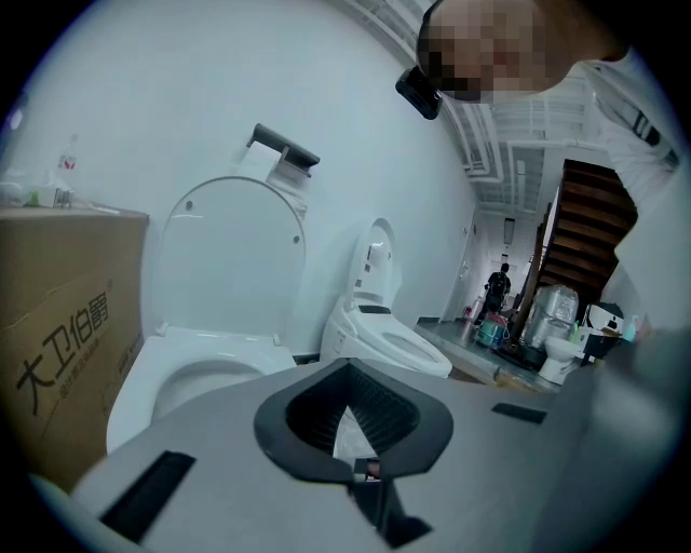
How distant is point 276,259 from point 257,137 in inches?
20.04

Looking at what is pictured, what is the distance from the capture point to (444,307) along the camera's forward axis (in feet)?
7.489

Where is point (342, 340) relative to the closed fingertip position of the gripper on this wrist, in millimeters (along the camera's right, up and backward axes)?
(-28, -239, -595)

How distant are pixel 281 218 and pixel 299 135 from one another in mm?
519

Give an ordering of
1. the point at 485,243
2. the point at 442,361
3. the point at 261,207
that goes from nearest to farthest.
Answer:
the point at 261,207 → the point at 442,361 → the point at 485,243

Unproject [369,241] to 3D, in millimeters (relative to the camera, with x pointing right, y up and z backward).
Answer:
(125, 192, -891)

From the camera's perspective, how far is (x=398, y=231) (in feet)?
3.770

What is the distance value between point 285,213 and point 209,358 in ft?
1.278

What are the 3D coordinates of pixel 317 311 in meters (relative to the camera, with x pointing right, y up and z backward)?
(-0.165, -0.201, -0.900)

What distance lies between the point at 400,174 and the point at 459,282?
2.290m

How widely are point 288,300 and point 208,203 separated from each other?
31.2 cm

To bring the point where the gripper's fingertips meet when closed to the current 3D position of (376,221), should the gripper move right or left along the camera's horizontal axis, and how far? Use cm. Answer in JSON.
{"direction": "right", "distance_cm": 15.5}

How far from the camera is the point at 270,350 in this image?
0.375 m

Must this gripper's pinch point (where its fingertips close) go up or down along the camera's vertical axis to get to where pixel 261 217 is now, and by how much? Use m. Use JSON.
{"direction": "up", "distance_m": 0.196}

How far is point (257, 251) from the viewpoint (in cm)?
36.7

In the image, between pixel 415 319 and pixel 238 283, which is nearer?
pixel 238 283

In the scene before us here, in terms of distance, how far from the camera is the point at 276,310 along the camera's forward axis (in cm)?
41.6

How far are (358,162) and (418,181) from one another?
0.641 m

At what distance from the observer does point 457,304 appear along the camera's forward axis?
2778 mm

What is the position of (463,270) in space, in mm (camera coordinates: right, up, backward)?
(2028, 94, -2496)

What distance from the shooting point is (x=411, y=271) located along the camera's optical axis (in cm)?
139.4

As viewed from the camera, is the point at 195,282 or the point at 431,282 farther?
the point at 431,282

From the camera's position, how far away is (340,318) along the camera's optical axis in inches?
30.43

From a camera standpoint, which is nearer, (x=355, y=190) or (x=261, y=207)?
(x=261, y=207)

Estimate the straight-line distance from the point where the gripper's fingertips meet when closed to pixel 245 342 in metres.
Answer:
0.376

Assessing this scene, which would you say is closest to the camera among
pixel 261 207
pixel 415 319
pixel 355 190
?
pixel 261 207

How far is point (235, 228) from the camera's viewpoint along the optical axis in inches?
12.91
